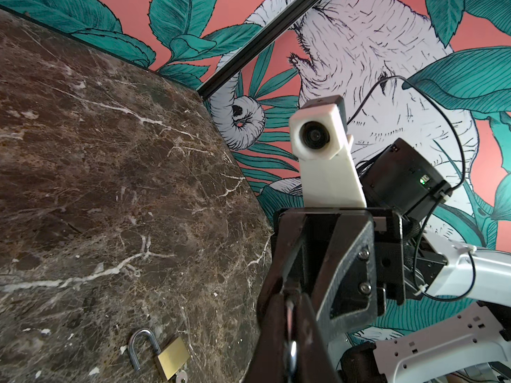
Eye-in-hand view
Subtracting the camera distance of the brass padlock at (173, 357) from that of the thin silver key at (291, 352), is the result positive or negative?
[1] negative
[2] positive
1
Which side, right or left, should the arm veer to avoid clipping the brass padlock at (173, 357)?
[1] left
[2] right
2
Someone named the side of the brass padlock at (173, 357) that the thin silver key at (291, 352) is on and got it wrong. Which side did they name, right or left?
[1] right
[2] left
2
